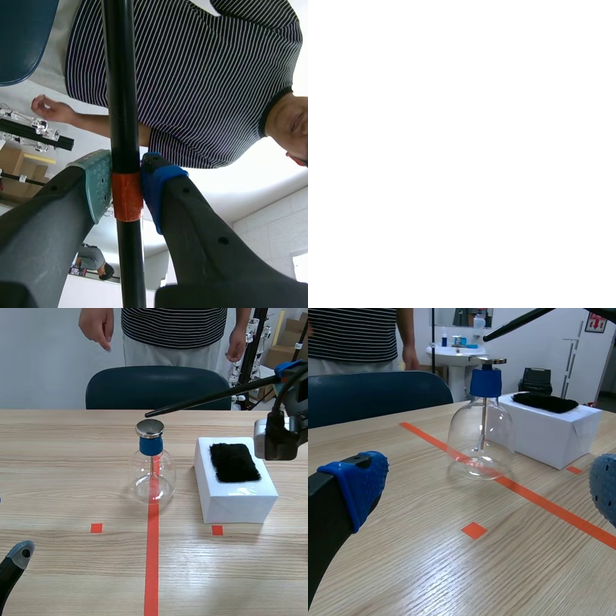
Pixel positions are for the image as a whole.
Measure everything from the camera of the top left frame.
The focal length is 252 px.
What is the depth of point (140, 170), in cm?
11.8
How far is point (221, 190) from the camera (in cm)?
211.8
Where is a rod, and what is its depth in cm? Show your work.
Position in the image: (122, 96)
Edges: (112, 154), (139, 153)
Size in pixels = √((139 − 112)² + (154 − 153)²) = 27 px
Physical size ≈ 1.2 cm
Depth = focal length × physical size ÷ size in pixels = 252 × 1.2 ÷ 27 = 11.2 cm
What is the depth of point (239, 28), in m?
0.55
